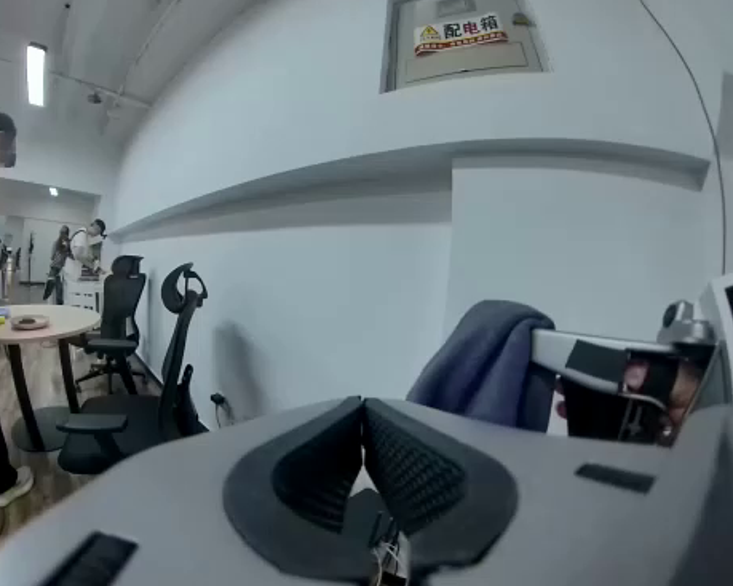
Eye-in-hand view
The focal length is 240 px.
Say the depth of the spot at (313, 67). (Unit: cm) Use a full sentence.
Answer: Looking through the camera, the spot at (313, 67) is about 67.8 cm away.
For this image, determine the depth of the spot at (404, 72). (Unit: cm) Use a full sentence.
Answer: In this image, the depth of the spot at (404, 72) is roughly 57.3 cm.
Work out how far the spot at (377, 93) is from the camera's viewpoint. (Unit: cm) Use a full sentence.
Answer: The camera sees the spot at (377, 93) at a depth of 56.5 cm.
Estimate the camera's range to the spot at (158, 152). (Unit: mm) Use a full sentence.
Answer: The spot at (158, 152) has a depth from the camera of 1434 mm.
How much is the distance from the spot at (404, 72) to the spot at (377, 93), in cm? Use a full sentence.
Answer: The spot at (377, 93) lies at a distance from the spot at (404, 72) of about 13.7 cm.
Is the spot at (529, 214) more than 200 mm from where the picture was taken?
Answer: yes
